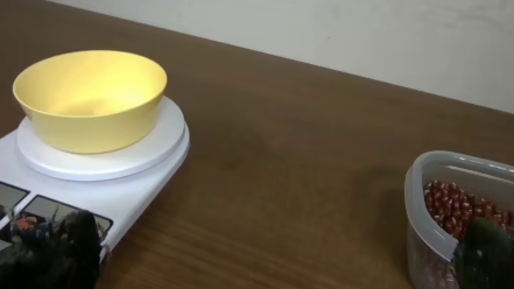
Q: Which border of the image, left or right, is nearer to the scale near (x=32, y=178)?
A: Left.
Q: Which way does the scale near (x=32, y=178) travel if it's shoved outward, away from the photo's middle, right or left?
A: Left.
Q: If you swept your gaze across the photo from one side edge to the other, which edge, right or left, should you start from to reach the pale yellow bowl near (x=89, y=93) as early as possible?
A: Left.
